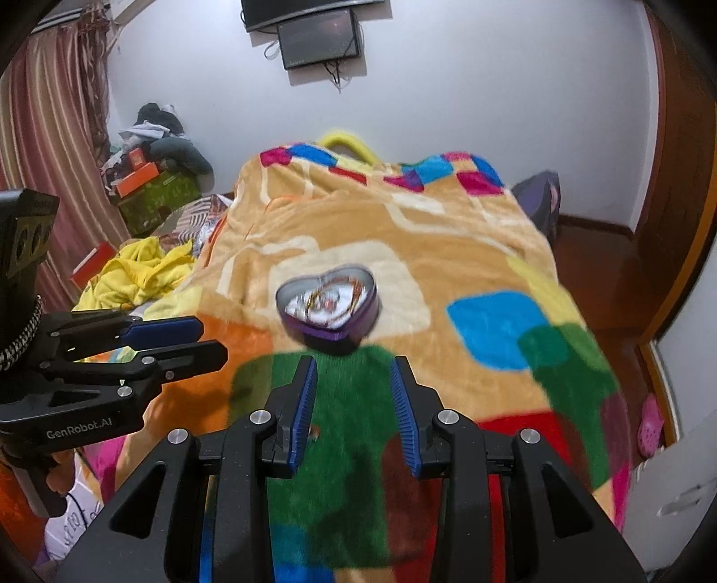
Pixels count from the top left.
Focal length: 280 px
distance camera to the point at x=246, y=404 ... 0.20 m.
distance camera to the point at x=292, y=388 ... 0.09 m.
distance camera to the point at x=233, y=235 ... 0.60 m.
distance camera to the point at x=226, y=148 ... 1.46 m.
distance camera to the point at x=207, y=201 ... 1.04 m.
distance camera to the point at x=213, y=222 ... 0.78 m.
